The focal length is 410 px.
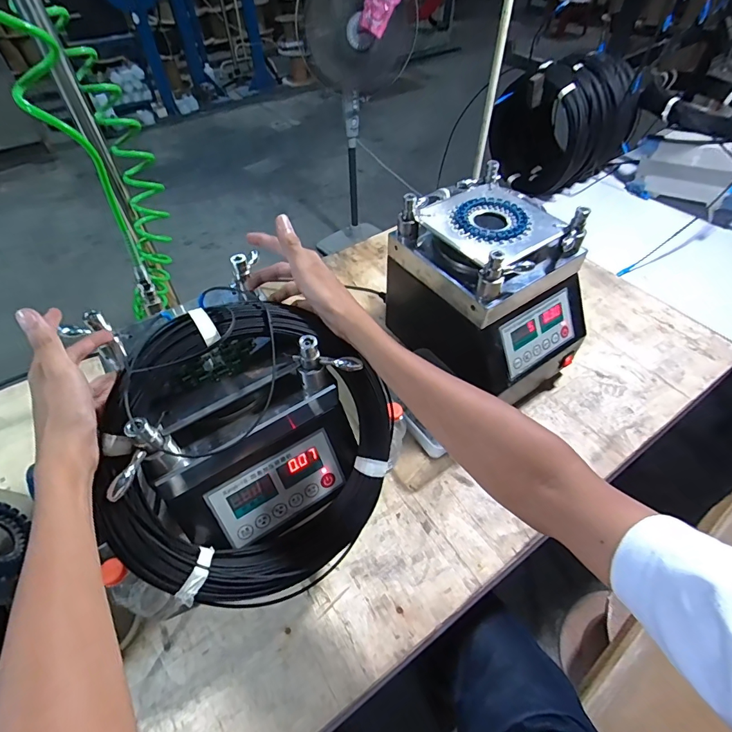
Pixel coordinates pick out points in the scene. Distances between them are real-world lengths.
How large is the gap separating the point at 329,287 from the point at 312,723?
0.492m

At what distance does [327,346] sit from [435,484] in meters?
0.313

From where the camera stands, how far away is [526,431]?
0.357 meters

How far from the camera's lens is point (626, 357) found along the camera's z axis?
0.797 meters

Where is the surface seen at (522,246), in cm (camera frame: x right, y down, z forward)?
(22.3, -17.1, 58.4)

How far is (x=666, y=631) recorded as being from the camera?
0.246m

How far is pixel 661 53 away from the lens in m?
1.193

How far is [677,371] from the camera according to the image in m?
0.770

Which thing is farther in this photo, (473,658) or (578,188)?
(578,188)

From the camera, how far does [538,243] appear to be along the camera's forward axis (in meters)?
0.597

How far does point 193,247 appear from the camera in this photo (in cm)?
230.7

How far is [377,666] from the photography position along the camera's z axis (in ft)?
1.630

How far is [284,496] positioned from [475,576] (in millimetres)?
286

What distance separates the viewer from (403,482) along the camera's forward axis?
0.647 meters

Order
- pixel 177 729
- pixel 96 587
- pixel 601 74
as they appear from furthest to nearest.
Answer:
pixel 601 74 → pixel 177 729 → pixel 96 587

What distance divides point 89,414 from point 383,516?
16.31 inches

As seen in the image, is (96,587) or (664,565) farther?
(96,587)

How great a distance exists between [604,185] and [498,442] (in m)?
1.268

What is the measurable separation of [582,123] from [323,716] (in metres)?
1.314

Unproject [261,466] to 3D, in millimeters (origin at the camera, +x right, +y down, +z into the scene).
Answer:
(-121, 115, 473)

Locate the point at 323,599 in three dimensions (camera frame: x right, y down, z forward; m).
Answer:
(-0.056, 0.309, 0.544)

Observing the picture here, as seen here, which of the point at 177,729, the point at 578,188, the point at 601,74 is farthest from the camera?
the point at 578,188

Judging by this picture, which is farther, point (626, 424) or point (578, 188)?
point (578, 188)
